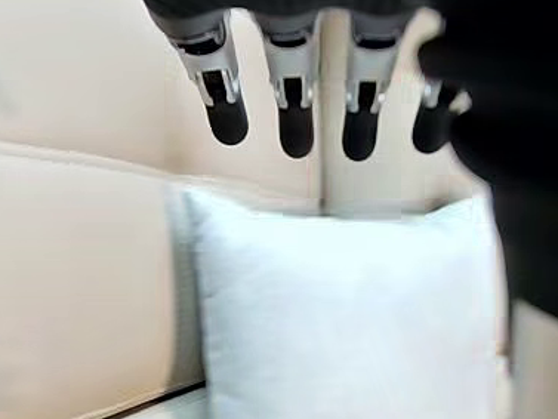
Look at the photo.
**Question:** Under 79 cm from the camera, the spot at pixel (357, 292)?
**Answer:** Yes

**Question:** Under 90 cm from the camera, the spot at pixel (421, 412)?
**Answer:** Yes

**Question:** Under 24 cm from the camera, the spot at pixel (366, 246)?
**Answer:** No

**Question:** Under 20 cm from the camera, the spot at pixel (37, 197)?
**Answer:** No

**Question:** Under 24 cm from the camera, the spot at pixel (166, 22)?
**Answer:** Yes

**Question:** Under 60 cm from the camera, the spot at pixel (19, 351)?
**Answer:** Yes

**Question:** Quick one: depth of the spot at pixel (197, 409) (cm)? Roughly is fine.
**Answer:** 44 cm

